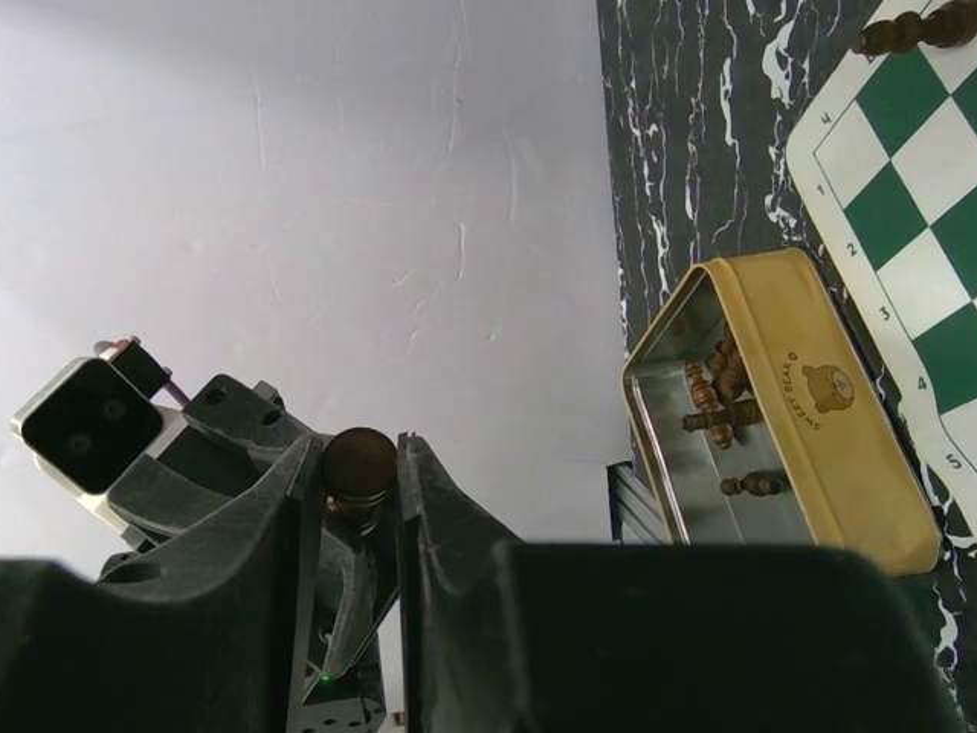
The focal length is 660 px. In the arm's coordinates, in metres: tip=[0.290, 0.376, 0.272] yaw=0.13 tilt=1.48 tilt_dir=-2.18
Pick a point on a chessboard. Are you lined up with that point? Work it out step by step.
Chessboard: pixel (916, 136)
Spot straight below the gripper: (358, 451)
Error right in the image ~ -0.066 m, ignoring height (the point only appears right of the landing spot because of the viewpoint)
Error up in the image ~ -0.142 m, ignoring height (the point only appears above the landing spot because of the viewpoint)
Image right, in the arm's axes = (cos(yaw), sin(yaw)) = (cos(0.13), sin(0.13)) = (0.992, 0.130)
Image up, in the arm's axes = (-sin(yaw), cos(yaw)) = (-0.130, 0.992)
Move = error right * image right + error up * image up = -0.066 * (0.992, 0.130) + (-0.142) * (-0.130, 0.992) = (-0.047, -0.149) m
Goal = tip + move = (0.290, 0.376) + (-0.047, -0.149) = (0.243, 0.227) m
Length of the move = sqrt((-0.047)**2 + (-0.149)**2) = 0.156 m
Lined up (within 0.02 m)? 0.156 >= 0.02, so no
